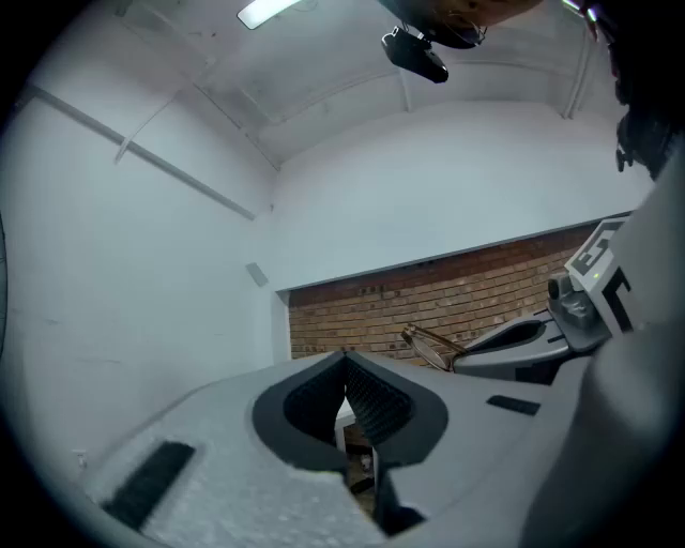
Prompt: Measure pixel (416, 186) to pixel (340, 279), straight line. In cm, please.
Response: 91.0 centimeters

Prompt: is the camera less than 100 centimeters away from pixel (340, 279)
(yes/no)
Response: no

Prompt: Give me the range from the camera to pixel (230, 291). In cm, please.
Response: 108.4 centimeters

Prompt: From this vantage point, how far off is pixel (320, 137) (cm)?
Response: 154.7 centimeters

Prompt: Which one is closer to the lens, pixel (368, 255) or pixel (295, 343), in this image?
Response: pixel (368, 255)

Prompt: Please tell me the depth of pixel (416, 186) as seen from the camera. In cm, please.
Response: 102.5 centimeters

Prompt: What distance is pixel (391, 150) from the camera at (cm)?
Response: 117.6 centimeters

Prompt: How far are pixel (295, 343) and pixel (391, 150) from each other (cm)?
Response: 189.1 centimeters

